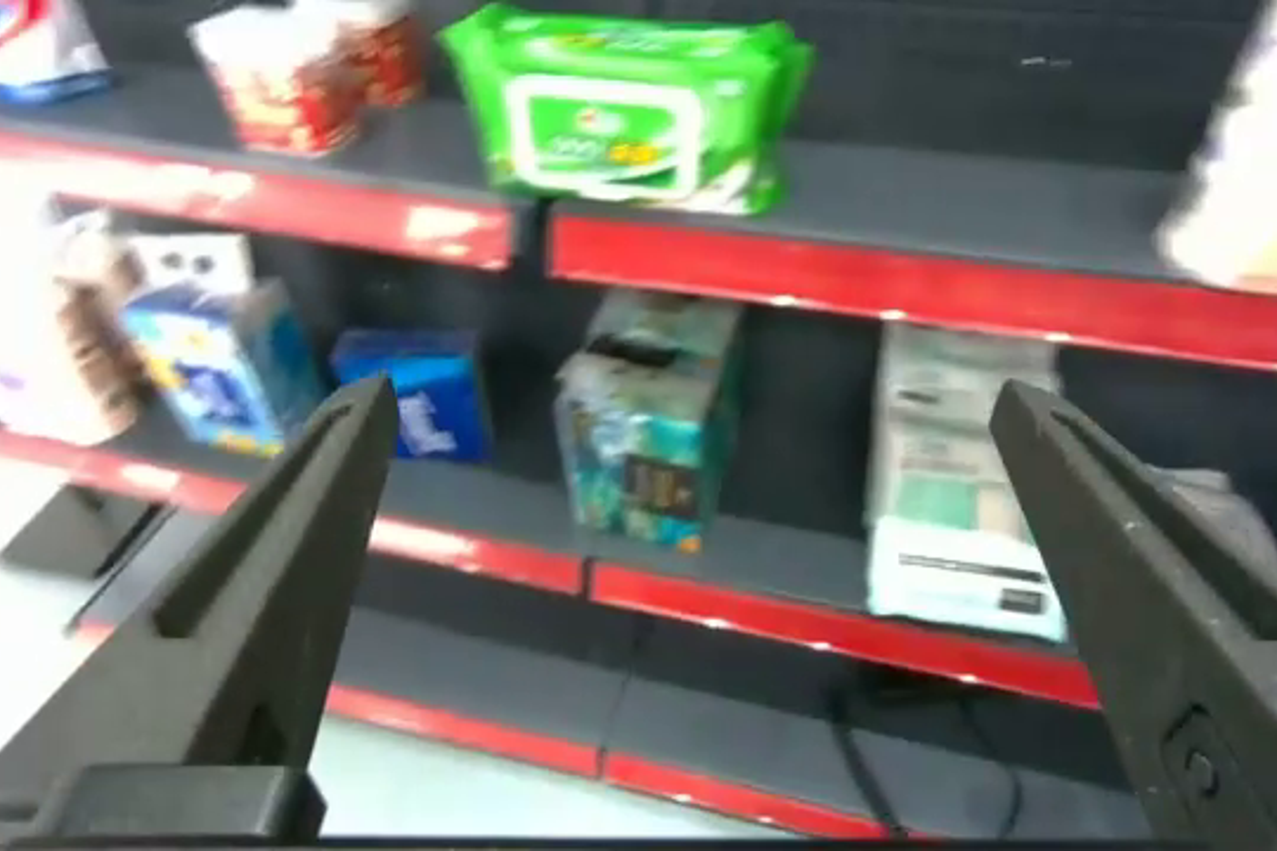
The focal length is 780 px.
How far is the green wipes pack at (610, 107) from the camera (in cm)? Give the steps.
Physical span ≈ 19.4 cm
Edge pixels: (467, 97), (785, 121)
Span in the image = sqrt((785 - 467)^2 + (121 - 97)^2) = 319 px
Depth = focal length * physical span / span in the image = 780 * 19.4 / 319 = 47.4 cm
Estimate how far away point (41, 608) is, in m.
1.296
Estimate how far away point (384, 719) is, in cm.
104.6
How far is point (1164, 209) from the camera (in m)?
0.501
